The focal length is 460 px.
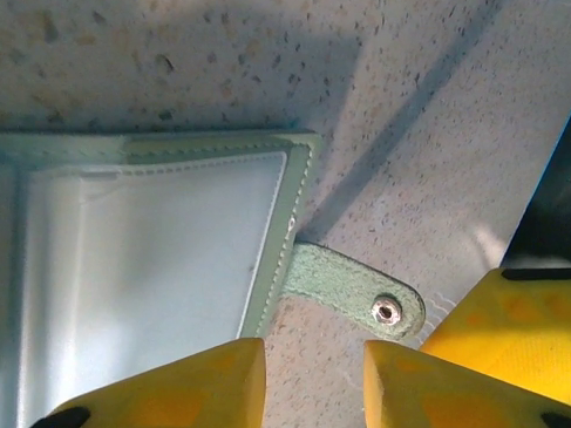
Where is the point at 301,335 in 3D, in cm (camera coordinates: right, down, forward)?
(0.7, 5.2, 19.6)

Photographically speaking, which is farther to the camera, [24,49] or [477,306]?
[477,306]

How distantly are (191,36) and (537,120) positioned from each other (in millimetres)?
356

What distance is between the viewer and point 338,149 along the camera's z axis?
149 millimetres

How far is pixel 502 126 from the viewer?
286 millimetres

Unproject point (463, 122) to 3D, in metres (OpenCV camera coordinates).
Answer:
(0.092, -0.047, 0.228)

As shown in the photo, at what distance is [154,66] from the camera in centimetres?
8.6

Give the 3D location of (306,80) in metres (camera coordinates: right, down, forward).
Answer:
(0.006, -0.036, 0.121)

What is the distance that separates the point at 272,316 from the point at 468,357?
76mm

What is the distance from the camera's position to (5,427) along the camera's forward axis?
91mm

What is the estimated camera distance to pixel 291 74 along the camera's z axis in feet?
0.380

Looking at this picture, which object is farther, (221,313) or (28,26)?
(221,313)

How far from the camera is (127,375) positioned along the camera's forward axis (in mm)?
112

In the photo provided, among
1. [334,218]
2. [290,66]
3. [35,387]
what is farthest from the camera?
[334,218]

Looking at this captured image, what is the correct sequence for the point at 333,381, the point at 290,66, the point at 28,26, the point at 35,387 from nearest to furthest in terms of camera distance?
the point at 28,26 → the point at 35,387 → the point at 290,66 → the point at 333,381

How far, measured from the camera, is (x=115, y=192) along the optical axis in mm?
85

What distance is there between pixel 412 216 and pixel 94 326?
0.174m

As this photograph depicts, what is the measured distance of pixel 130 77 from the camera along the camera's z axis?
84 mm

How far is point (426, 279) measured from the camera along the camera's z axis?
1.025 ft

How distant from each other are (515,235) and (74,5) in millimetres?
613

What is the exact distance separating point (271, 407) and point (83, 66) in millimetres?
173

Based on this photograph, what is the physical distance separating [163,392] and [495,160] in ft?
0.981

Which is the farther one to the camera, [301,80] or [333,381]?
[333,381]
